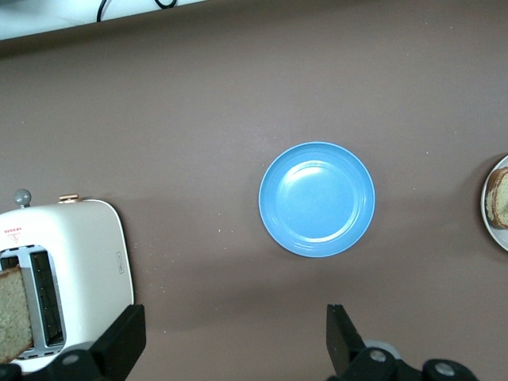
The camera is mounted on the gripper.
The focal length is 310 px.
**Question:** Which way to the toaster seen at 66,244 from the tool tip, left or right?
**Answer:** left

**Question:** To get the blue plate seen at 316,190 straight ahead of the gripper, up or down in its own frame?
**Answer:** up

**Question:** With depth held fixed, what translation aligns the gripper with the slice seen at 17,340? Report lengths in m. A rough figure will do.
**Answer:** 0.30m left; 0.15m down

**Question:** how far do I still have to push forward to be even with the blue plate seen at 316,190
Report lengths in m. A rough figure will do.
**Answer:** about 0.38m

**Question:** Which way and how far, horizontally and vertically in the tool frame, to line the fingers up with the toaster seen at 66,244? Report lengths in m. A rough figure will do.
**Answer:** 0.25m left; 0.03m down

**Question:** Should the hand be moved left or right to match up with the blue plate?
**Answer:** right

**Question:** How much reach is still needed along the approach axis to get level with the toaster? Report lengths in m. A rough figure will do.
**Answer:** about 0.25m

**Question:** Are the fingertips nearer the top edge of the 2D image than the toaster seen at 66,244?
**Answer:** no

